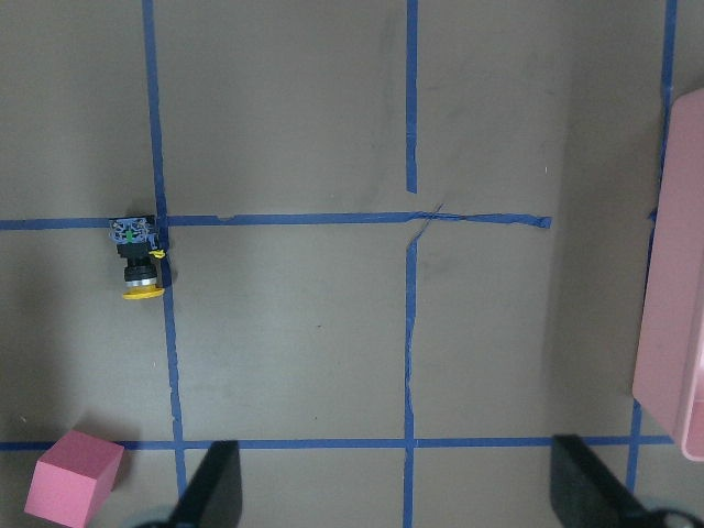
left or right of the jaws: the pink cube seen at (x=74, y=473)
Left.
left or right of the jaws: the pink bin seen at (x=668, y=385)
Right.
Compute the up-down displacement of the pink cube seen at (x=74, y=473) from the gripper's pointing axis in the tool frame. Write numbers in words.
Seven inches down.
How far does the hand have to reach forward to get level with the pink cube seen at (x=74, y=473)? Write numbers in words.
Twelve inches.
